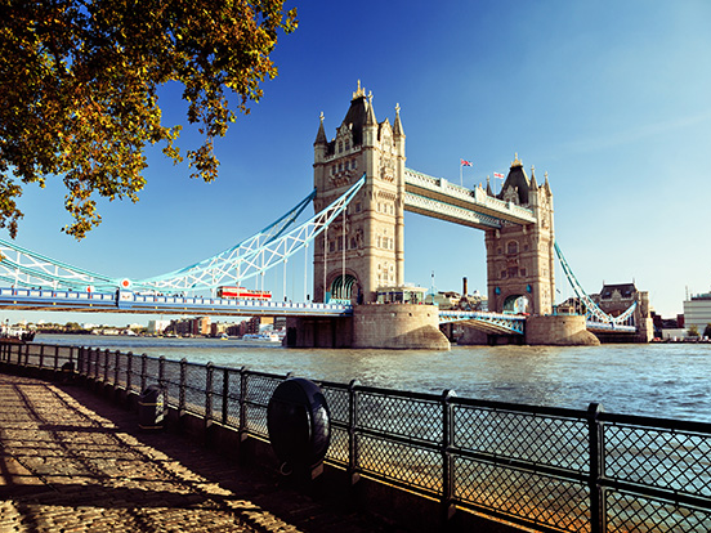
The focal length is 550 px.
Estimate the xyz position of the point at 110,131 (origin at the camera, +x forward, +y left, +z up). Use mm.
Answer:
(9109, 4039, 2216)

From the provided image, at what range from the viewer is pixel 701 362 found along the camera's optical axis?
43582 mm

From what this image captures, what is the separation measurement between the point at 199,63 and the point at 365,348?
5089cm

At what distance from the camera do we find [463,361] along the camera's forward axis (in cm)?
4043

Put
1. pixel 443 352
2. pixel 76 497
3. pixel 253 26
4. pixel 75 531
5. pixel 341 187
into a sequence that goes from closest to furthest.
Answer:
pixel 75 531, pixel 76 497, pixel 253 26, pixel 443 352, pixel 341 187

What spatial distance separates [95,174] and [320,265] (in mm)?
66861

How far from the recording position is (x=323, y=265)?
2964 inches

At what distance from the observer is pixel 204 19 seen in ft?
24.8

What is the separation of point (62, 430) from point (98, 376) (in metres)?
6.19

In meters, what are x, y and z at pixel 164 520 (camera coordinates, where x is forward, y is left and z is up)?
(5.42, 1.87, -2.49)

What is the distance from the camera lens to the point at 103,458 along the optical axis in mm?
7729

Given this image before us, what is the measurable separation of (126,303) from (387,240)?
33.2m

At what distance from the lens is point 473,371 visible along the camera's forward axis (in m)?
30.7

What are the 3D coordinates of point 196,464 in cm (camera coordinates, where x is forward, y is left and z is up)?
(764, 220, -273)

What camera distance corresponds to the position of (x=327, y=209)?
67.3m

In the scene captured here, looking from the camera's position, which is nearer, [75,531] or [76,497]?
[75,531]

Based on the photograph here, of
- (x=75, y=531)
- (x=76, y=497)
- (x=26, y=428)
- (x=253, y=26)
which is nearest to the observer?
(x=75, y=531)

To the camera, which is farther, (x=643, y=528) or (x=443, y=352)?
(x=443, y=352)

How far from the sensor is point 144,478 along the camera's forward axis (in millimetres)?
6853

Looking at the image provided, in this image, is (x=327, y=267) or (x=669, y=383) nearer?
(x=669, y=383)

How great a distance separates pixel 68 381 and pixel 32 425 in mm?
7794

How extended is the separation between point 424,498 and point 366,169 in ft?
214

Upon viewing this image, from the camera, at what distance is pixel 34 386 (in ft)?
52.3
